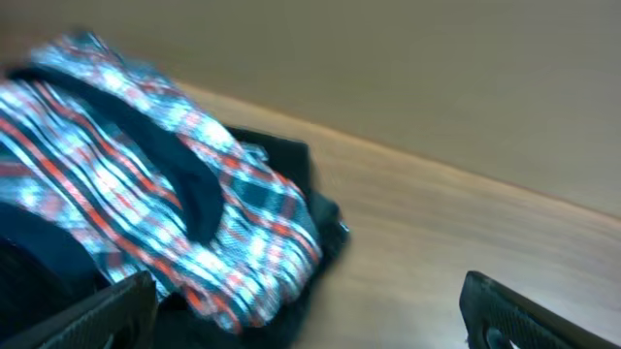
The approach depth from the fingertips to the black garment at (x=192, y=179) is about twelve centimetres.
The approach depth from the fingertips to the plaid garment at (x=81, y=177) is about eleven centimetres.
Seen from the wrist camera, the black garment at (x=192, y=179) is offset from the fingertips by eight centimetres left.
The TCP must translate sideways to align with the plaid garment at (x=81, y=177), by fifteen centimetres left.
